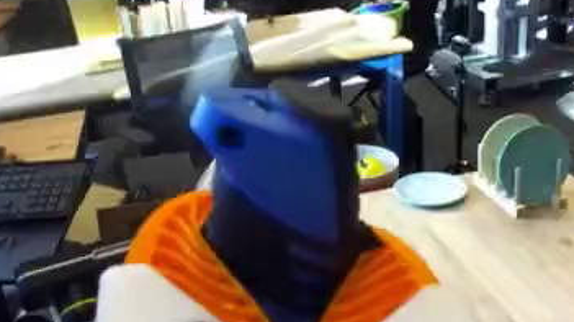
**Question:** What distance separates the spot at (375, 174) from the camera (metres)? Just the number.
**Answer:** 1.032

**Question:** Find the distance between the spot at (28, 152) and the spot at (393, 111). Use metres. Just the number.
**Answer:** 1.563

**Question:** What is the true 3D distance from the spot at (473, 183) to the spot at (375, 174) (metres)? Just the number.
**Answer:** 0.165

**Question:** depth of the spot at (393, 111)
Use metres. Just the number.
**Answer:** 2.642

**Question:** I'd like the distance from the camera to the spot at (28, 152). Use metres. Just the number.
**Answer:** 1.615

